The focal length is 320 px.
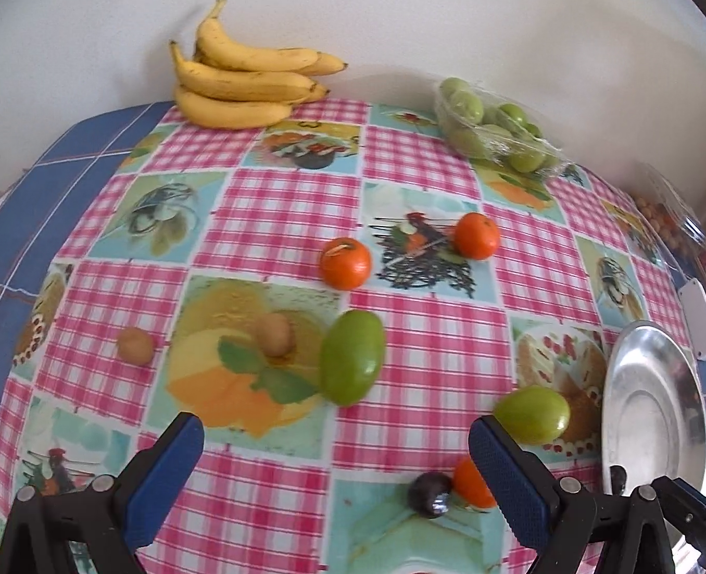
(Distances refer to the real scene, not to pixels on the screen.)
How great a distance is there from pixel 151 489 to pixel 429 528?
0.16 meters

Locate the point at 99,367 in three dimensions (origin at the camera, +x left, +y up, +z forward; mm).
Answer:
(183, -53, 172)

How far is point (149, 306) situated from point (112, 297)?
0.136 feet

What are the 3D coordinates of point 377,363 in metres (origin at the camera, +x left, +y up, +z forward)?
(-0.014, -0.043, 0.175)

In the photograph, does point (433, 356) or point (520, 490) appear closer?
point (520, 490)

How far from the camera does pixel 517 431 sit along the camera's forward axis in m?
0.16

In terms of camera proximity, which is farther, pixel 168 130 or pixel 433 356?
pixel 168 130

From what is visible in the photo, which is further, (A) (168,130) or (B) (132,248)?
(A) (168,130)

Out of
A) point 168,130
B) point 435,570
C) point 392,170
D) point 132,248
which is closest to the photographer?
point 435,570

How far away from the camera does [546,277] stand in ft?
0.87

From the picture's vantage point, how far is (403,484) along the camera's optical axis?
16.0 centimetres

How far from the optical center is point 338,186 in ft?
0.95

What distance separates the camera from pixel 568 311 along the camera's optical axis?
247mm

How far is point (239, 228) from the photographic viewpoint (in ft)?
0.83

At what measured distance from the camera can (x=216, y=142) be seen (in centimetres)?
32.7

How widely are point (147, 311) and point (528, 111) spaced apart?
0.54 metres

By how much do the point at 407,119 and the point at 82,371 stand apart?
46.1 cm

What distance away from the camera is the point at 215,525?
132mm

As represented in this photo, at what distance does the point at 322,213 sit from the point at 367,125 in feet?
0.59

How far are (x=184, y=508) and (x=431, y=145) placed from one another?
0.43 m

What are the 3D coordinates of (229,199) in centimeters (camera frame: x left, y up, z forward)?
(11.1, 8.2, 27.0)

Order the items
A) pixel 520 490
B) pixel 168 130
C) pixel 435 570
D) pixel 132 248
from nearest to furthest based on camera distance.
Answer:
pixel 520 490, pixel 435 570, pixel 132 248, pixel 168 130

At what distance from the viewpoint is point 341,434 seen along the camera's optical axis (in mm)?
174
